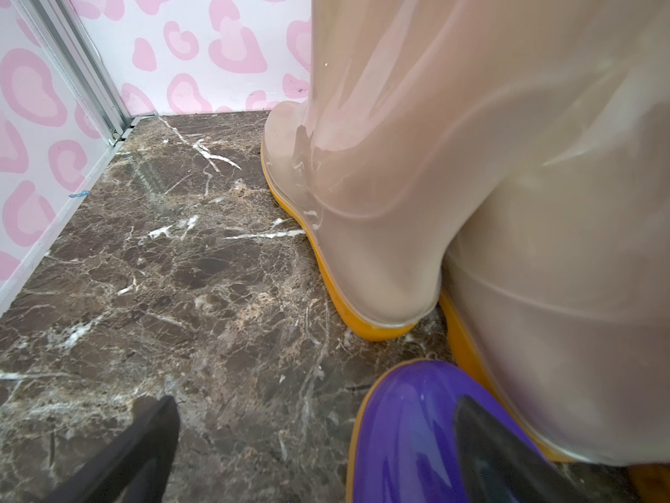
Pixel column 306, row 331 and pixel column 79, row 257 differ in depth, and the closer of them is pixel column 306, row 331.
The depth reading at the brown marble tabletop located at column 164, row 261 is 0.221 m.
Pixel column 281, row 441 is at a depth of 0.151 m.
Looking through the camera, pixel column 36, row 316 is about 0.191 m away.
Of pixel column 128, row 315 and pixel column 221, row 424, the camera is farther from pixel column 128, row 315.
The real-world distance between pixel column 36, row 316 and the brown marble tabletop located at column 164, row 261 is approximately 0.094 m.
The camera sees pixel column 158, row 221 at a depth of 0.247 m.
